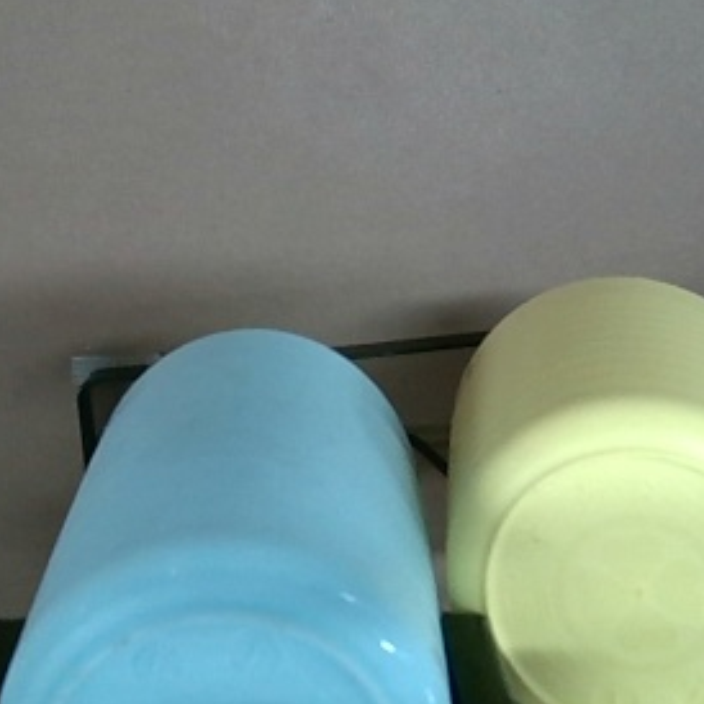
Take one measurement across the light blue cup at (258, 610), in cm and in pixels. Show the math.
Actual size ≈ 5.8 cm
Edges: (32, 610), (438, 610)
Apparent size = 438 − 32 = 406 px
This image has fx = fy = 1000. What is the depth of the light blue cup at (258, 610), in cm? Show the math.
Depth = focal length × actual size / apparent size = 1000 × 5.8 / 406 = 14.3 cm
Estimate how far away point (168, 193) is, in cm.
29.2
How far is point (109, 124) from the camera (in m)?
0.289
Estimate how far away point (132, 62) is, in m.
0.287
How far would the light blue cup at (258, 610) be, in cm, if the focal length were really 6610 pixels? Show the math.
Depth = focal length × actual size / apparent size = 6610 × 5.8 / 406 = 94.4 cm
